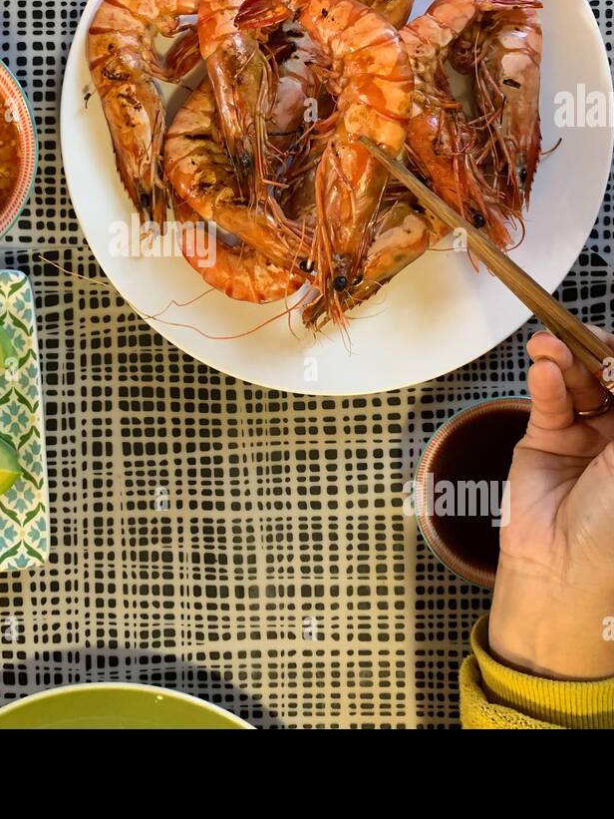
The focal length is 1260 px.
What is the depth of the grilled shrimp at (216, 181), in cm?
61.0
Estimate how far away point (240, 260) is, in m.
0.606
